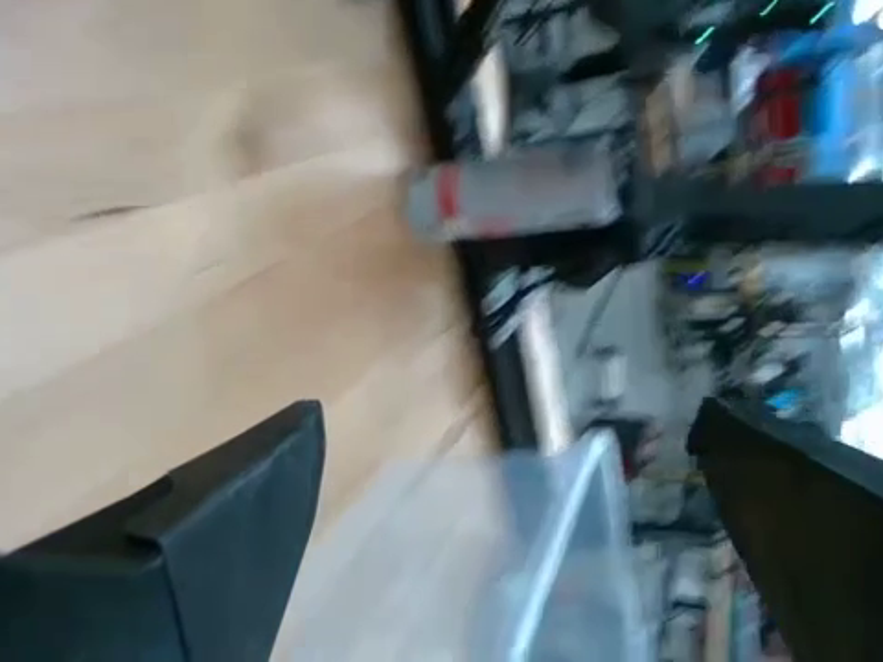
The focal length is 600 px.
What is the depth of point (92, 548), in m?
0.058
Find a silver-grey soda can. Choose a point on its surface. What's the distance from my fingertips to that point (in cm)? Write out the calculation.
Where the fingertips would meet: at (504, 429), depth: about 10.9 cm
Silver-grey soda can: at (536, 192), depth: about 40.2 cm
Ahead = object depth - fingertip depth = 40.2 - 10.9 = 29.3 cm
Right of the fingertips: about 5.0 cm
Down from the fingertips: about -10.9 cm
Straight-line distance = sqrt(ahead^2 + right^2 + down^2) = sqrt(29.3^2 + 5.0^2 + (-10.9)^2) = 31.7 cm
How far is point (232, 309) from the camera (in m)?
0.300
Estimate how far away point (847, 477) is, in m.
0.073
